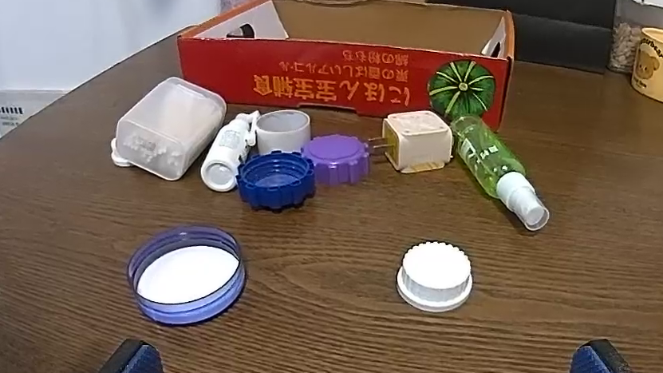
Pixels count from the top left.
from the camera's view, the white bottle at [230, 144] is, relative to the green spray bottle at [479, 148], on the left.
Considering only the image's vertical axis, the way the white bottle at [230, 144] lies from the white ribbed cap at [435, 278] is up.
To place the white bottle at [230, 144] at the white ribbed cap at [435, 278], the robot would have to move it horizontally to the right in the image.
In image terms, the vertical direction the white ribbed cap at [435, 278] must move to reach the green spray bottle at [479, 148] is up.
